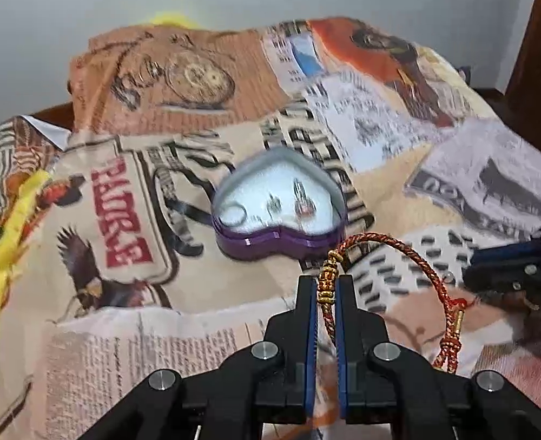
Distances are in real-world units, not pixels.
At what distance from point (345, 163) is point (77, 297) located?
271 millimetres

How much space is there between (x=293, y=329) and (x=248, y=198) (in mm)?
180

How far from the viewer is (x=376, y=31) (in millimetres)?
677

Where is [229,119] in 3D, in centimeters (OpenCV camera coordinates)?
(-6.8, -15.5, 50.6)

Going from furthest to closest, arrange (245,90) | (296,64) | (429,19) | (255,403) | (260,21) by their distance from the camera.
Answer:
(429,19), (260,21), (296,64), (245,90), (255,403)

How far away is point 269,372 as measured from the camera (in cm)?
7.7

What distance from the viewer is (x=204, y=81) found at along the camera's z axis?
1.751ft

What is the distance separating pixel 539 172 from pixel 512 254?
0.246 metres

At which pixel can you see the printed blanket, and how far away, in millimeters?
(121, 341), 189 millimeters

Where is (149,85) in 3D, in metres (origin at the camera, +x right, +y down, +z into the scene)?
(-0.199, -0.206, 0.475)

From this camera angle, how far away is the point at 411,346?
15.5 centimetres

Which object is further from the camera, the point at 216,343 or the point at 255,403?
the point at 216,343

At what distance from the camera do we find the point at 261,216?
25.1cm

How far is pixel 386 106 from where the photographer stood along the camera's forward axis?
393 millimetres

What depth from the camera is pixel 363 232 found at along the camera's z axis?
25.3cm

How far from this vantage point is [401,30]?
4.613 feet

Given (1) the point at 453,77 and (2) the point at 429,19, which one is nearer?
(1) the point at 453,77

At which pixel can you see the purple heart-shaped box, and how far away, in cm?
(279, 209), 25.2 cm

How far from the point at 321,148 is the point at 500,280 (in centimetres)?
22.4
